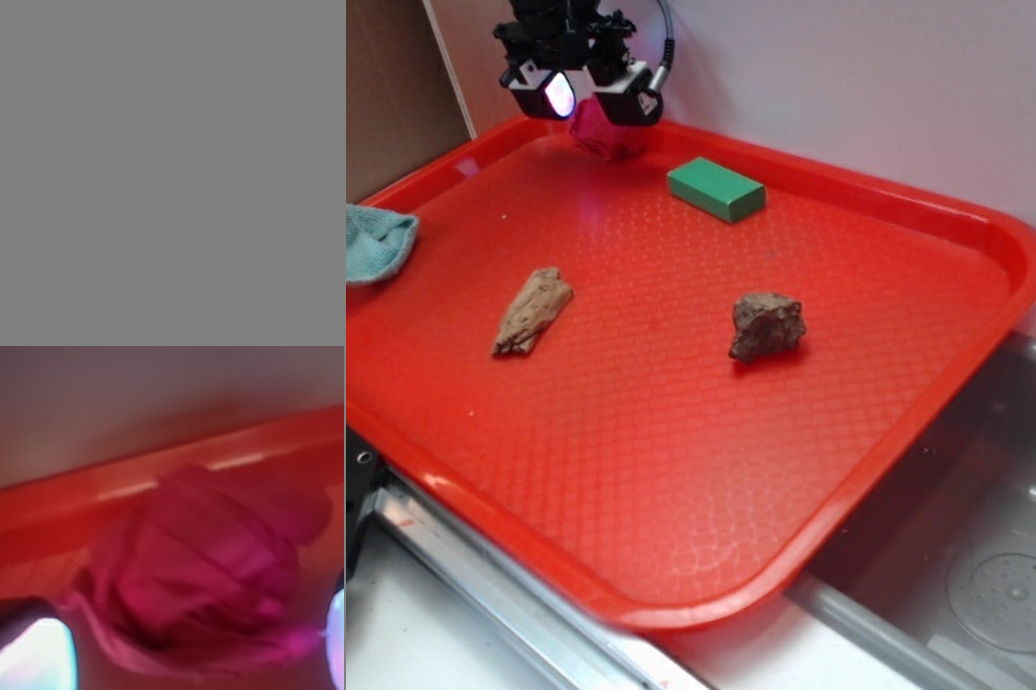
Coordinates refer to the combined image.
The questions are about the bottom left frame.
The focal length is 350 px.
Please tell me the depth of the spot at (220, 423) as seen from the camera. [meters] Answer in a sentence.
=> I'd say 0.083 meters.
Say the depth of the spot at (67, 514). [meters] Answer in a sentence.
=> I'd estimate 0.090 meters.
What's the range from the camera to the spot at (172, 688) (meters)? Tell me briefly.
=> Estimated at 0.093 meters.
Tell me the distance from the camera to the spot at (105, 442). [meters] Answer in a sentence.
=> It's roughly 0.082 meters from the lens.
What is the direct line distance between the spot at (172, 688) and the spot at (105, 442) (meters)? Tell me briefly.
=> Close to 0.066 meters.
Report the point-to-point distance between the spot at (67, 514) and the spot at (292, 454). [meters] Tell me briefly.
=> Straight line: 0.060 meters.
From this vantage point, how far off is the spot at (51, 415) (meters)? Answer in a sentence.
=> It's roughly 0.068 meters from the lens.
